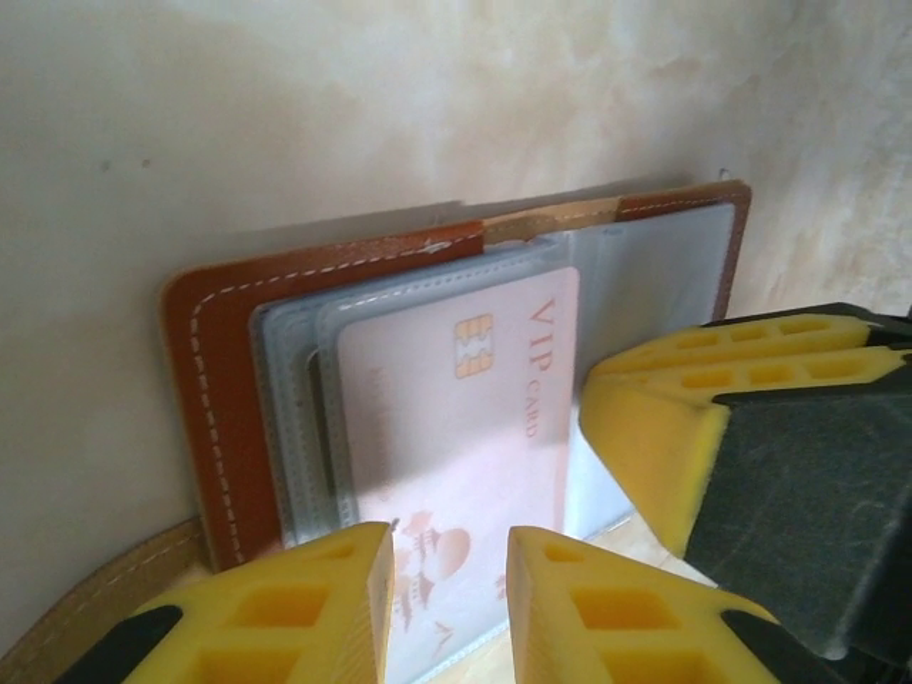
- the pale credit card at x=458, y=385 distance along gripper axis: 2.2 cm
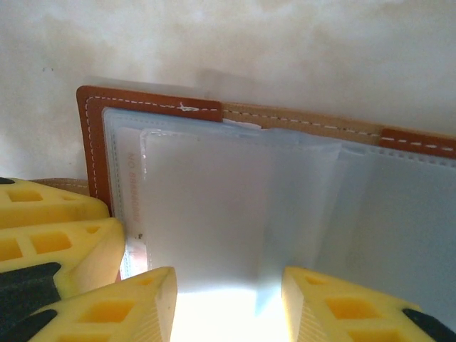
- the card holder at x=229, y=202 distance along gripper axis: 0.8 cm
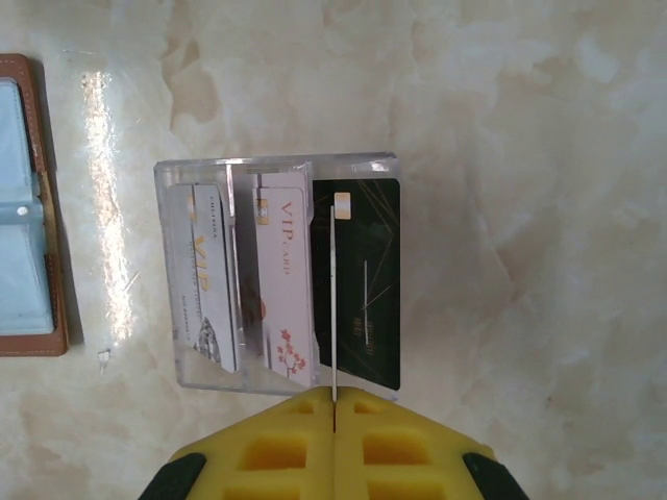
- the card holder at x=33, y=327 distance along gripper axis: 11.4 cm
